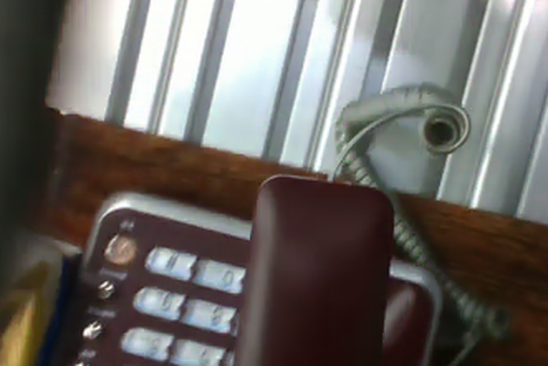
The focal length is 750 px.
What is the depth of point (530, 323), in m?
0.363
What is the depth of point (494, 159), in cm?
36.3
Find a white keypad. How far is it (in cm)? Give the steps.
Pixel: (158, 302)
Edges: (134, 297), (181, 308)
Size in pixels = √((181 − 134)² + (308 − 297)²) = 48 px
Physical size ≈ 2.2 cm
Distance = focal length × physical size ÷ size in pixels = 750 × 2.2 ÷ 48 = 34.4 cm
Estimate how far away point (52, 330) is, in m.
0.333
